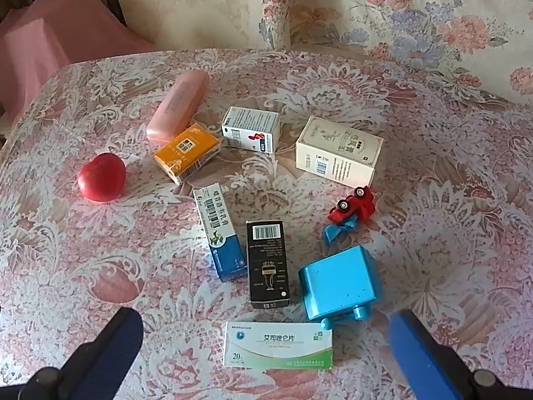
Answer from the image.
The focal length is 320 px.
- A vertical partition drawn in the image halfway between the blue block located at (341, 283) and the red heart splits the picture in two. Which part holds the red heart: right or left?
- left
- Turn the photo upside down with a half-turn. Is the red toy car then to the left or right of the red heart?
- left
